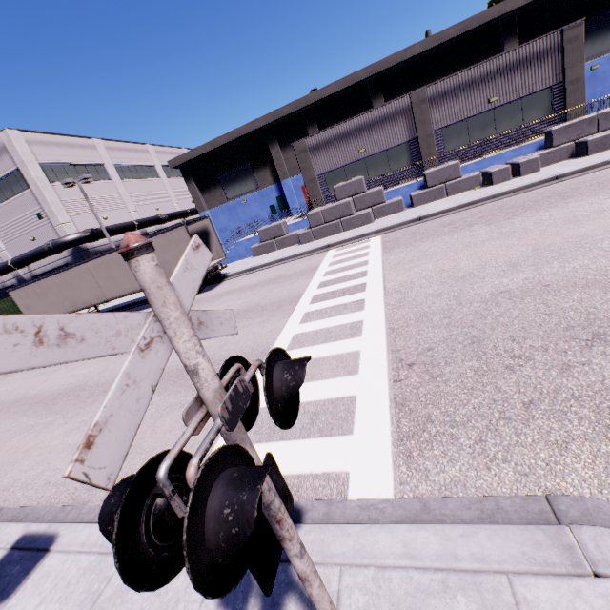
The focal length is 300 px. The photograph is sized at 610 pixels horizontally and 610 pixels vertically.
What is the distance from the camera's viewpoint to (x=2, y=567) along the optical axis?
3.82 metres

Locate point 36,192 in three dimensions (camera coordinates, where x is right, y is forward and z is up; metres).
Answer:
(-22.06, 25.08, 9.29)

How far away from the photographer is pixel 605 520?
96.6 inches

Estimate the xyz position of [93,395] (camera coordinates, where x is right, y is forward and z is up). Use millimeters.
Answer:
(-6149, 8883, -2623)

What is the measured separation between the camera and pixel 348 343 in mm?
6656

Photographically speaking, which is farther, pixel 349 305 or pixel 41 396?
pixel 41 396

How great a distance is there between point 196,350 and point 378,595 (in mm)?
2548

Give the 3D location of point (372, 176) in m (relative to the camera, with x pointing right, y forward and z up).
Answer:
(4.75, 21.55, 9.06)

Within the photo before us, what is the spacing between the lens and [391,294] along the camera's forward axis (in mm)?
8391

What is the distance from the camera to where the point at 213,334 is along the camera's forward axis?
152cm

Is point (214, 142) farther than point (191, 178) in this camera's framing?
No

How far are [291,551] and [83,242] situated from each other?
31.6 metres

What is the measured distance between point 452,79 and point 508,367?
68.9ft

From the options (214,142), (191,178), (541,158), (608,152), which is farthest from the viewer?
(191,178)

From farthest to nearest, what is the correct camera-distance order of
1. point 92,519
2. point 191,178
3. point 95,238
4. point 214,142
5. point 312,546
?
point 191,178 → point 214,142 → point 95,238 → point 92,519 → point 312,546

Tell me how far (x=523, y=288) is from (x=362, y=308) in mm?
3534

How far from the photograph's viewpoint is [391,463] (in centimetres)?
364

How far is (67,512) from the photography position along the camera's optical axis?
4.63 meters

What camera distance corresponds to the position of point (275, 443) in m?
4.59

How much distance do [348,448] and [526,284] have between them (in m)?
5.27

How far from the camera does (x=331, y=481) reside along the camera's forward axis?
3.69 metres

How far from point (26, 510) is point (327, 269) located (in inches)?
438

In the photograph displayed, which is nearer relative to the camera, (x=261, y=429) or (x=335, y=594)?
(x=335, y=594)
